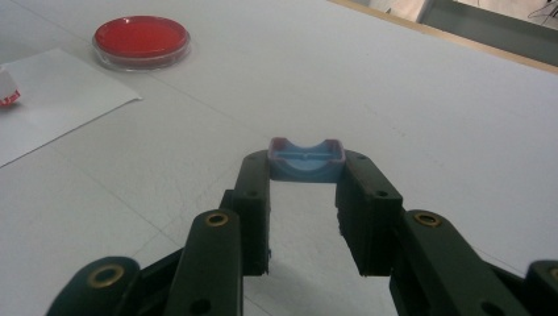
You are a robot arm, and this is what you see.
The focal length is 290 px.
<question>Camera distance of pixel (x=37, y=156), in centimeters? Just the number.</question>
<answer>16.6</answer>
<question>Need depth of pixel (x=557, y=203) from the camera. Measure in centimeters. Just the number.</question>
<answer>18.9</answer>
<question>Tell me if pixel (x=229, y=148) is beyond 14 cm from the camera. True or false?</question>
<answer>True</answer>
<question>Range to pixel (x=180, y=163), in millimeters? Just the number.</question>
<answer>174</answer>
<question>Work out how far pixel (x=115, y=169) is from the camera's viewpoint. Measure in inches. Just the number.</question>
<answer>6.5</answer>
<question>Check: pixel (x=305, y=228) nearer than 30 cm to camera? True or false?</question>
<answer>True</answer>
